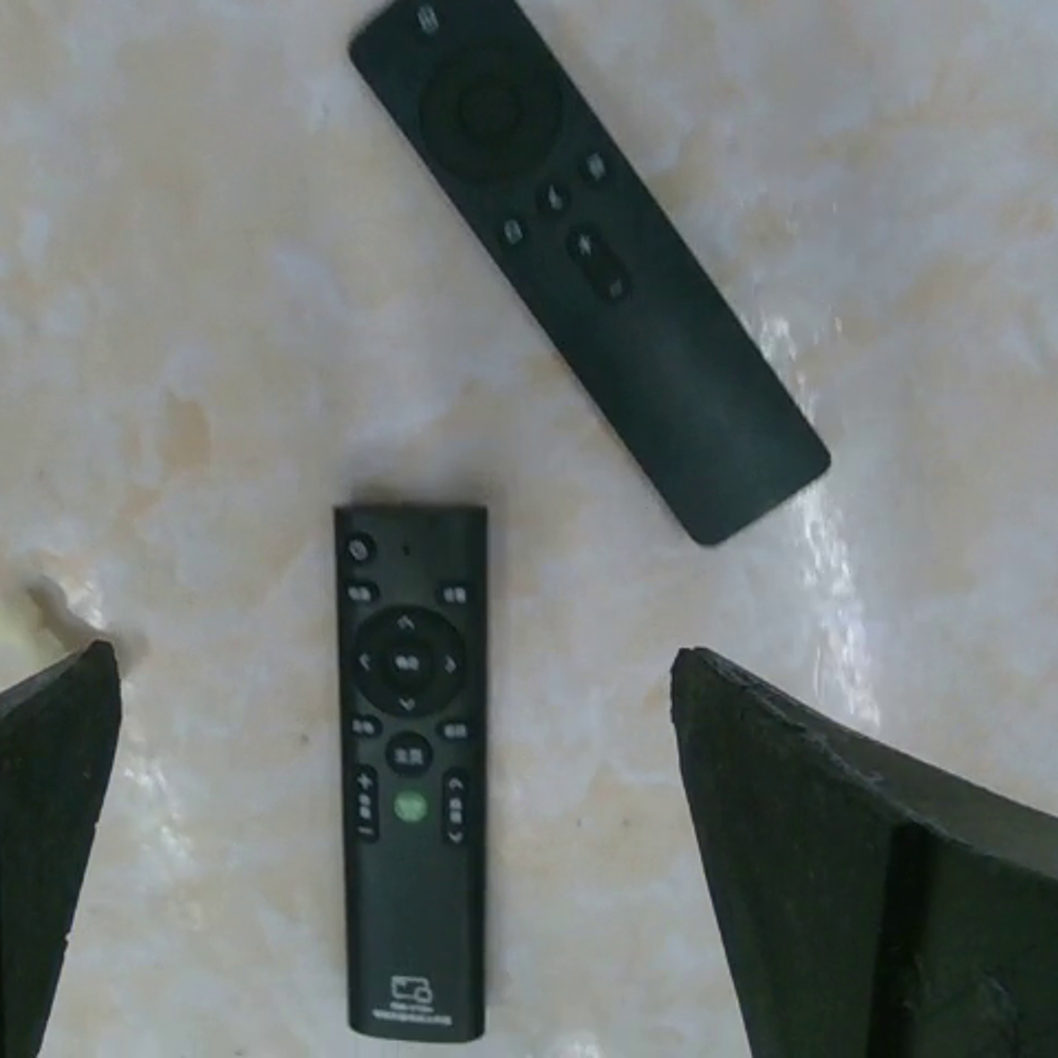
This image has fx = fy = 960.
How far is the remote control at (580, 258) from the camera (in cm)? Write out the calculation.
Real size: about 3.8 cm
Edge pixels: (522, 299), (658, 204)
Apparent size = sqrt((658 - 522)^2 + (299 - 204)^2) = 166 px
Distance from the camera = focal length * real size / apparent size = 960 * 3.8 / 166 = 22.0 cm
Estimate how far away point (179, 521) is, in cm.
26.2
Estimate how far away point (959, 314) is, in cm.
22.8
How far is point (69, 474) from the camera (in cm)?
26.3
